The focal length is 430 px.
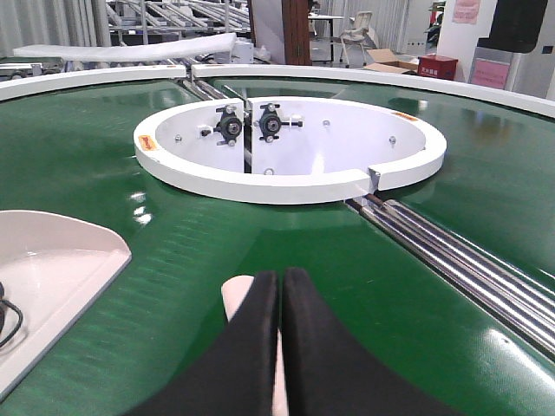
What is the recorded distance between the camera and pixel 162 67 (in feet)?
5.068

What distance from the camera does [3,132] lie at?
3.071 feet

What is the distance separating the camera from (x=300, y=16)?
200.2 centimetres

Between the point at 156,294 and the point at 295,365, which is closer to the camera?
the point at 295,365

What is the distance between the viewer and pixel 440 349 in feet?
1.363

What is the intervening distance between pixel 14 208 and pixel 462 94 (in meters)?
1.383

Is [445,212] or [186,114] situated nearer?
[445,212]

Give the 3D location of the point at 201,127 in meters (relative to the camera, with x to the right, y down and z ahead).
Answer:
(-0.187, -0.163, 1.056)

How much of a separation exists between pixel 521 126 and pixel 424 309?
91.6 cm

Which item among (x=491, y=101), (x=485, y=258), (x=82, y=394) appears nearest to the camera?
(x=82, y=394)

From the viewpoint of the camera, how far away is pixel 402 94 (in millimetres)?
1489

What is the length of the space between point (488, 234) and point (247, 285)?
1.337ft

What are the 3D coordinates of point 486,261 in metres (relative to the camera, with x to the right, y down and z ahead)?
(0.272, 0.088, 0.560)

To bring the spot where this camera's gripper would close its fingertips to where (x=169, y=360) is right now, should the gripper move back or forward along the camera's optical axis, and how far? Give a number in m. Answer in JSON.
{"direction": "forward", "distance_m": 0.271}

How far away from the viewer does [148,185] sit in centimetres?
71.6

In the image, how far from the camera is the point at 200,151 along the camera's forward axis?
1.057 meters

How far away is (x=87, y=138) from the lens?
0.920 m

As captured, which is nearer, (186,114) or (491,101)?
(186,114)

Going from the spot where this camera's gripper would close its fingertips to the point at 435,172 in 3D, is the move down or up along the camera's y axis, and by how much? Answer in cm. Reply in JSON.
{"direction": "up", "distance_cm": 7.1}

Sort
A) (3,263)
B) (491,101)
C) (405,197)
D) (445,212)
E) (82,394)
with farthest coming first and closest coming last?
(491,101) → (405,197) → (445,212) → (3,263) → (82,394)

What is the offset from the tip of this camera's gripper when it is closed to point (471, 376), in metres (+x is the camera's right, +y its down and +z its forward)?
(0.174, 0.135, 0.266)

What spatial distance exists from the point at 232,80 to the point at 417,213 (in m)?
1.086

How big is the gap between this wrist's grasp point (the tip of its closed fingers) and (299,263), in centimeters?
41.9

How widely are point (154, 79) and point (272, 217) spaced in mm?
1065

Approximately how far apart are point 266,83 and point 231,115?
0.507 m

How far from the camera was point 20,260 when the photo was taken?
1.684 ft

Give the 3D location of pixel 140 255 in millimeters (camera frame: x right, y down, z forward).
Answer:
(-172, 77, 536)
